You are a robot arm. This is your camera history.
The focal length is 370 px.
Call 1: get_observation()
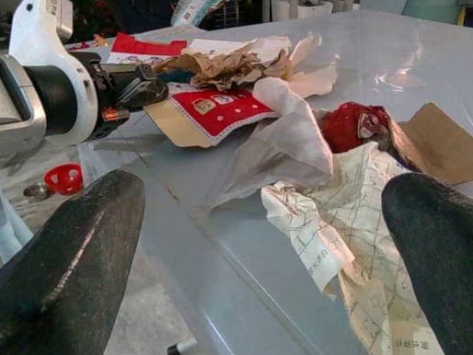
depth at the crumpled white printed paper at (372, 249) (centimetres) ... 18.1
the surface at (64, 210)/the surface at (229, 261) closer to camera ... surface at (64, 210)
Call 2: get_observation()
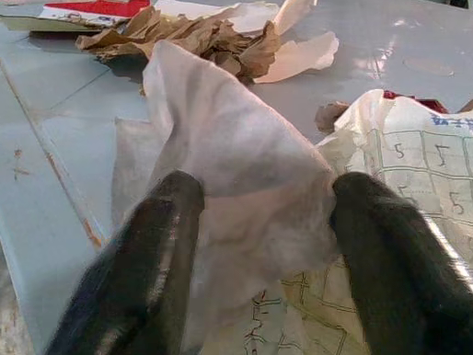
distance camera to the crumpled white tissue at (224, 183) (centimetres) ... 10.7
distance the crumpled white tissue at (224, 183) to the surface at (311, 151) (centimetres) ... 2.6
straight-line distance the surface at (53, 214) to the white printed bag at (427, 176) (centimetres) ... 14.0
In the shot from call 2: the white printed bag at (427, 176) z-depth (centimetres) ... 11.2
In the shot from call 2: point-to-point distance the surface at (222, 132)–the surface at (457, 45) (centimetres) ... 45.1
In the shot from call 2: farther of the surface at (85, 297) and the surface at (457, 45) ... surface at (457, 45)
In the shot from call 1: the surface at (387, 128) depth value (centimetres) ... 27.8
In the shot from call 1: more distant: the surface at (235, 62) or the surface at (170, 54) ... surface at (170, 54)
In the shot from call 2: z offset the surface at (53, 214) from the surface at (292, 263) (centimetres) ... 5.2
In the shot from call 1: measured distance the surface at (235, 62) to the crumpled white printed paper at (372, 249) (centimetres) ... 28.4
